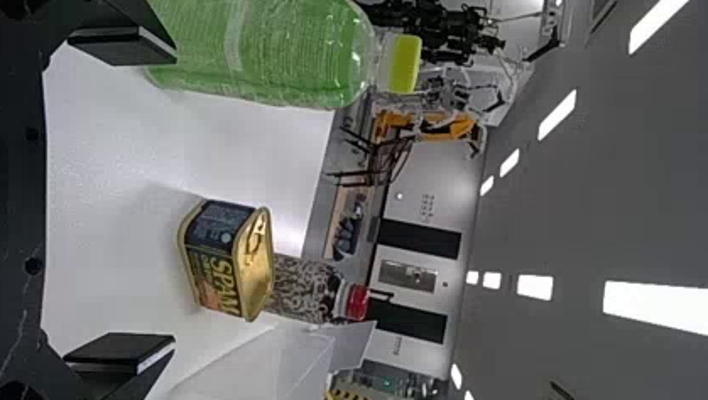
The z-distance from the camera to the spot at (592, 356) is 323 cm.
The distance between the lens and the spot at (649, 257) is 275 cm.
In the depth comparison of the spot at (159, 279) and the spot at (382, 14), the closer one is the spot at (159, 279).
Measured from the camera, the spot at (563, 281) is 408 cm away.
